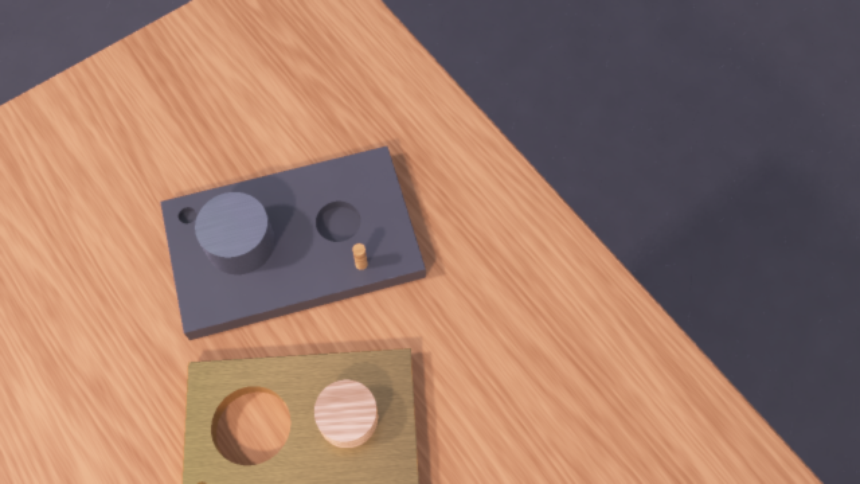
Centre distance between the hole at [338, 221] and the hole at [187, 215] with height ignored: 9.1 cm
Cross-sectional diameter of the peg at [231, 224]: 4.1 cm
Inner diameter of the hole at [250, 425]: 4.3 cm
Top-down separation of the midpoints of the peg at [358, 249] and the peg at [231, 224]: 7.4 cm
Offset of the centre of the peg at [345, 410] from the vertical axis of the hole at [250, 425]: 5.3 cm
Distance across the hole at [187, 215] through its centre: 1.1 cm
